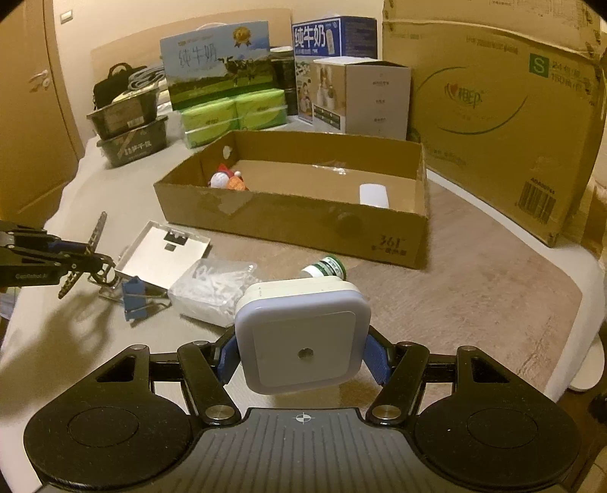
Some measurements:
[request] which is nearer, the surface at [266, 123] or the surface at [89, 402]
[reply] surface at [89, 402]
[request] Taking 2000 millimetres as the threshold, is the surface at [90, 102] beyond it from the camera? (Y/N)
[reply] N.
[request] Tell me if the surface at [145, 62] is nearer to the camera than 600 millimetres. (Y/N)
[reply] N.
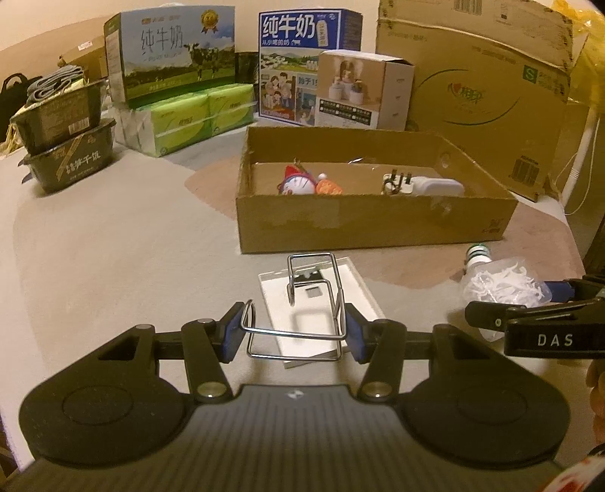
[request] which is nearer, the surface at [182, 158] or the surface at [442, 306]
[reply] surface at [442, 306]
[request] Taking 400 millimetres as the threshold, is the surface at [96, 246] beyond it from the camera? (Y/N)
[reply] N.
[request] Tell me if the surface at [319, 309] is nearer to the camera than 300 millimetres. (Y/N)
[reply] Y.
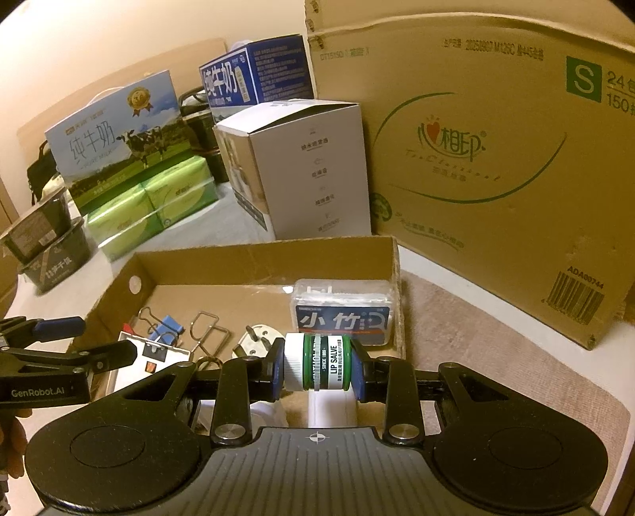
[request] which is nearer, the surface at [119, 79] or the surface at [466, 158]
[reply] surface at [466, 158]
[request] Taking 400 millimetres as the threshold, is the surface at [510, 243] beyond it from the camera? (Y/N)
[reply] N.
[request] Tell me if the surface at [141, 122] is nearer to the camera than 190 millimetres. (Y/N)
[reply] N.
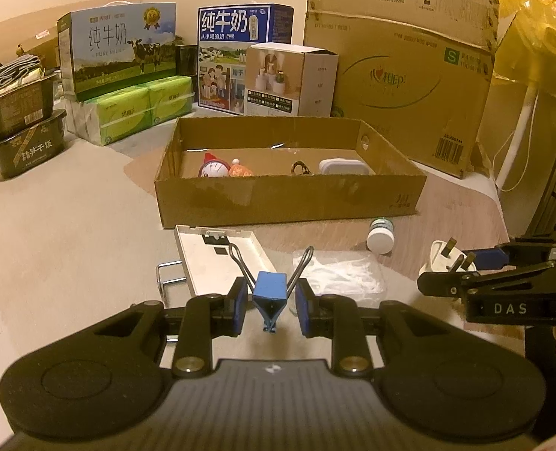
[request] which is nearer, the surface at [190, 343] or the surface at [151, 180]
[reply] surface at [190, 343]
[request] Taking 100 millimetres as the threshold, is the surface at [147, 250] beyond it from the camera? (Y/N)
[reply] Y.
[request] Tell me if the surface at [143, 60] is nearer to the camera than 1000 millimetres. (Y/N)
[reply] Y.
